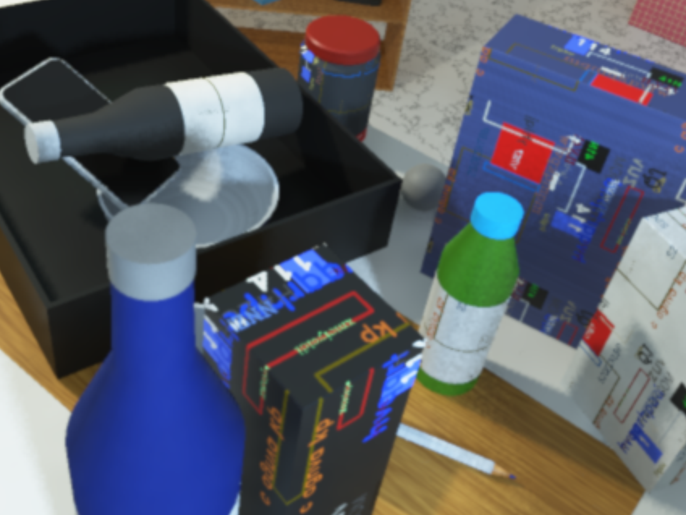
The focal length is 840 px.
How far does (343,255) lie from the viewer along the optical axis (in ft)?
2.308

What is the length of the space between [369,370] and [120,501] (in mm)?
119

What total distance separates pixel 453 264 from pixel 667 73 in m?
0.192

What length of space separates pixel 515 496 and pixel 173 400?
33.3 cm

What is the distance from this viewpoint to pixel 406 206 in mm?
780

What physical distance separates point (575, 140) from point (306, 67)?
11.36 inches

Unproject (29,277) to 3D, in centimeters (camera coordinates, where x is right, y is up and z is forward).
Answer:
(-21.1, -1.4, 55.3)

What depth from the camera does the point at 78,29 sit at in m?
0.865

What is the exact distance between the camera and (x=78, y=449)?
332mm

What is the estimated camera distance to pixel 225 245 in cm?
60.3

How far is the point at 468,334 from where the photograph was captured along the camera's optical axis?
58.1 cm

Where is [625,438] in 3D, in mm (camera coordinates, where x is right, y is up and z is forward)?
(194, -124, 600)

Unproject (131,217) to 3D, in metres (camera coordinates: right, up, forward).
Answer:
(-0.072, 0.013, 0.280)

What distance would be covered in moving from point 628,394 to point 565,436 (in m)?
0.058

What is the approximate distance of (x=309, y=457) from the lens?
388mm

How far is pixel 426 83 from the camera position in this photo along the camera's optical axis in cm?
258.6

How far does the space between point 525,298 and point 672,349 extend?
5.91 inches

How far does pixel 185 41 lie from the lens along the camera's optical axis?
925 mm
